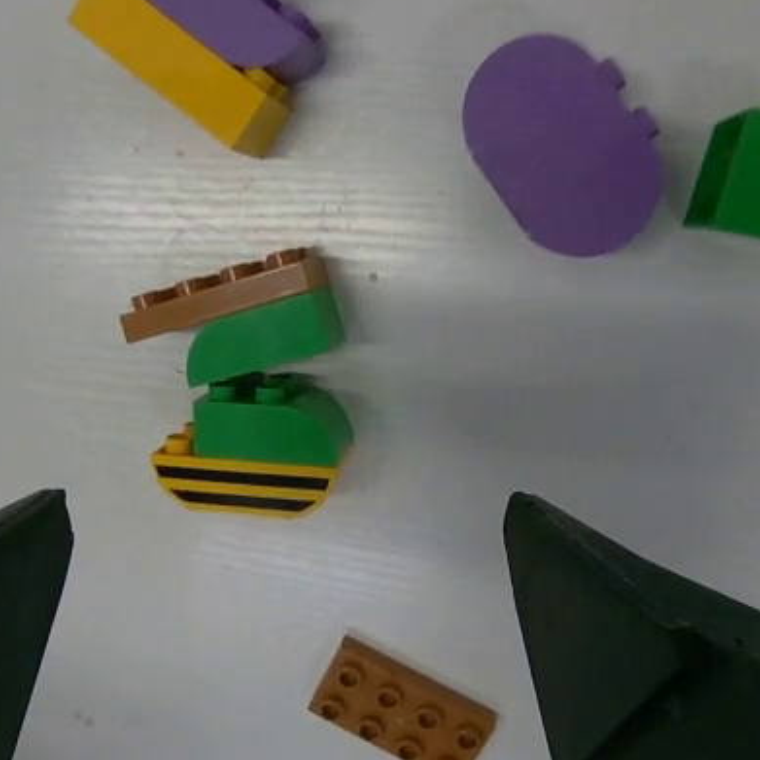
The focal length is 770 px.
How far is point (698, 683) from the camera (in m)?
0.074
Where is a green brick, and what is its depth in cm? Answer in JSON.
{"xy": [300, 327], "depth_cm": 23.3}
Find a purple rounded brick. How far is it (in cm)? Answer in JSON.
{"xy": [558, 146], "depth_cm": 20.7}
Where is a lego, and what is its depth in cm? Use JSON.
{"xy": [381, 700], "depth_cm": 28.2}
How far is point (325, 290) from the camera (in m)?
0.248
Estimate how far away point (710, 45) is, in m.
0.221
